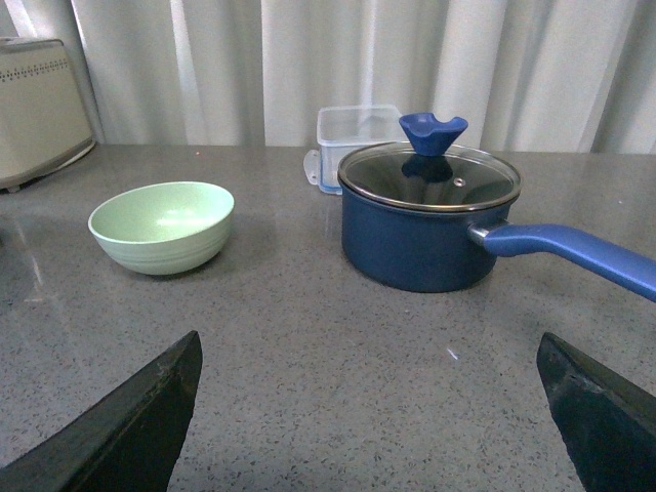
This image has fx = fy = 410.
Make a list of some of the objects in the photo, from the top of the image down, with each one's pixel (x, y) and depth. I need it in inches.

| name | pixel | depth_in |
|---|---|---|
| beige appliance | [45, 128] | 24.7 |
| clear plastic container | [340, 130] | 28.6 |
| blue pot with lid | [427, 213] | 12.8 |
| light green bowl | [167, 228] | 17.8 |

